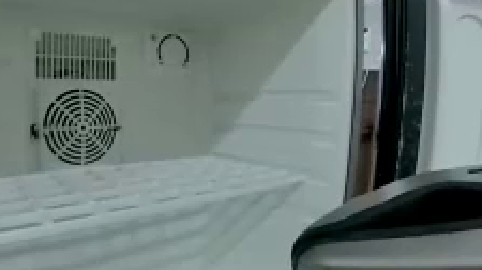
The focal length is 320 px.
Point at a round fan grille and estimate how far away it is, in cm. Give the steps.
Position in the image: (82, 127)
Endpoints: (41, 127), (118, 127)
Size in pixels = 118 - 41 = 77 px
True size: about 8.4 cm
Depth = focal length * true size / size in pixels = 320 * 8.4 / 77 = 34.9 cm
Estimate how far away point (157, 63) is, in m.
0.39
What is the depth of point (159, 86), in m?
0.40
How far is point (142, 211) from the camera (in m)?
0.21
